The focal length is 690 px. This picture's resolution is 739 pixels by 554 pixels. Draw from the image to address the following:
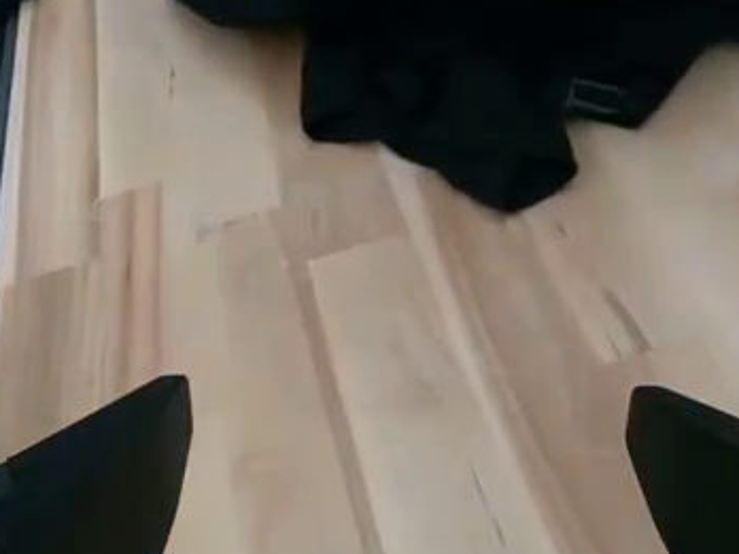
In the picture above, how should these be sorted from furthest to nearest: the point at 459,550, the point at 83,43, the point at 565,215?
the point at 83,43 > the point at 565,215 > the point at 459,550

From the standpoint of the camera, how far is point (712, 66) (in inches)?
12.20

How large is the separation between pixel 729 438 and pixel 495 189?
205 millimetres

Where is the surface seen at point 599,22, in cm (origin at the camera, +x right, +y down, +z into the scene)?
(10.2, -11.3, 31.0)

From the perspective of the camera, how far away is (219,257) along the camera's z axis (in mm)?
291

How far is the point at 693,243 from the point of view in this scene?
25.8 cm

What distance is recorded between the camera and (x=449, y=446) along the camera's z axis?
227 mm

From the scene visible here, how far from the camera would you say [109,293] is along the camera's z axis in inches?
11.43

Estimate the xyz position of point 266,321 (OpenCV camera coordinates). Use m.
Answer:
(-0.040, 0.018, 0.268)

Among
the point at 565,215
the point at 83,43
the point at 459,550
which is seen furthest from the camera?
the point at 83,43

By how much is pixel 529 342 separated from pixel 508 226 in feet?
0.176

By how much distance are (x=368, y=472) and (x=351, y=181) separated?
5.26 inches

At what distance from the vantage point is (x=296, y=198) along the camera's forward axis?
0.305 meters

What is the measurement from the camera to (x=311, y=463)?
0.231 metres

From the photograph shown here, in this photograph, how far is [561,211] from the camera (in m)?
0.277

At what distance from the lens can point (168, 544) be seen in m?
0.222

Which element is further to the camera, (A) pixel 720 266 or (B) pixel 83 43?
(B) pixel 83 43

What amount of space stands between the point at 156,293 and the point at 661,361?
0.196m

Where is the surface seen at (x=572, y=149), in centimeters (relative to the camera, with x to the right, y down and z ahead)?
(8.6, -5.4, 29.5)

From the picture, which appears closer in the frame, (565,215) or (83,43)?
(565,215)

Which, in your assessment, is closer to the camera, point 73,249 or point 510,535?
point 510,535

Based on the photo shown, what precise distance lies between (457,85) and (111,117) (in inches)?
7.24

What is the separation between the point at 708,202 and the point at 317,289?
155 mm
